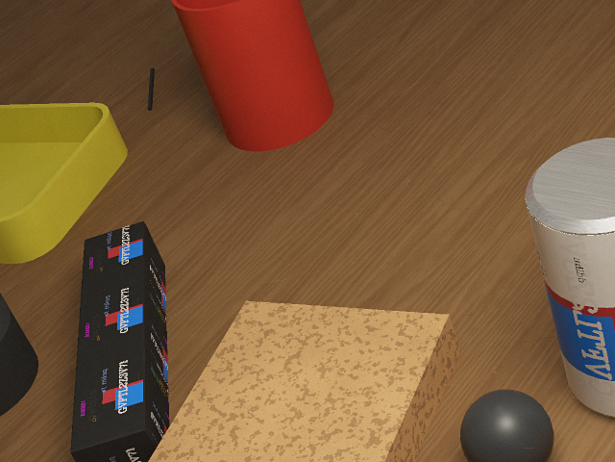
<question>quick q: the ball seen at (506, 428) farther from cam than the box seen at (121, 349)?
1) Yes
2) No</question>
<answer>2</answer>
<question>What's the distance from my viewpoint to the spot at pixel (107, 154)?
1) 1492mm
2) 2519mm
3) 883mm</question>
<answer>3</answer>
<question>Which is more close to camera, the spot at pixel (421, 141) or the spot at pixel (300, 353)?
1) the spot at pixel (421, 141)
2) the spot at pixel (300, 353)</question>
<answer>2</answer>
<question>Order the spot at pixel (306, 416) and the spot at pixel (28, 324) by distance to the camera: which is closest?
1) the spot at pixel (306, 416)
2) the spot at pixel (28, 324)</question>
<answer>1</answer>
